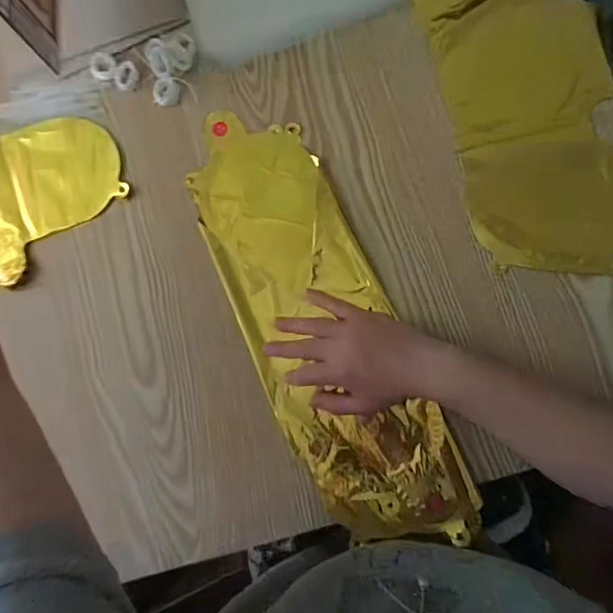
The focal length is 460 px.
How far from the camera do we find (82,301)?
0.449 metres

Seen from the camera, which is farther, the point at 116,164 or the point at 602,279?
the point at 116,164

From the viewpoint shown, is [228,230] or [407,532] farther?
[228,230]

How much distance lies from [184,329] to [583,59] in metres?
0.443

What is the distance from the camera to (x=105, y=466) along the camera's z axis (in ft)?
1.407

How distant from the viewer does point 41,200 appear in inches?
18.21

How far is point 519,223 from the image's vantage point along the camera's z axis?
16.41 inches

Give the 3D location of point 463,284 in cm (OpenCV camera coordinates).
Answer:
(14.5, -2.0, 42.2)

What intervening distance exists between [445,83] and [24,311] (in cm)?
46.1

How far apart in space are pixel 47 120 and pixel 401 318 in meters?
0.416

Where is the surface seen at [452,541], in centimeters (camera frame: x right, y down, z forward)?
(12.3, 19.7, 38.4)

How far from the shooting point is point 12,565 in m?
0.211

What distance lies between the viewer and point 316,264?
0.427 meters

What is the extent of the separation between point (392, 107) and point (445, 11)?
0.106m

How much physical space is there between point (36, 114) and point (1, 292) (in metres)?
0.192

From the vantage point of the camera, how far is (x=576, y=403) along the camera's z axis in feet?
1.310

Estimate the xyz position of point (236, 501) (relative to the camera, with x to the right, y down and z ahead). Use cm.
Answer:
(-6.4, 17.8, 41.8)

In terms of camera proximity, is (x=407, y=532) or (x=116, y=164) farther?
(x=116, y=164)

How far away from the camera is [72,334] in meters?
0.445

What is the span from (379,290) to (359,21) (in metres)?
0.269

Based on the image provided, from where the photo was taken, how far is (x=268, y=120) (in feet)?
1.482
